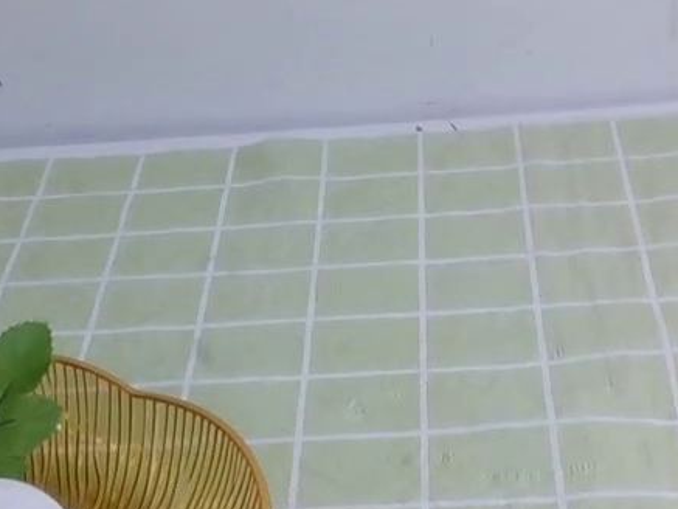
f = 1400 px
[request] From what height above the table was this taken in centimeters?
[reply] approx. 33.9 centimetres
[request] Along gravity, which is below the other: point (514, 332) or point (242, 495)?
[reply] point (514, 332)
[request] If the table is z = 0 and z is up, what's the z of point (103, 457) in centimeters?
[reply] approx. 2.4 centimetres
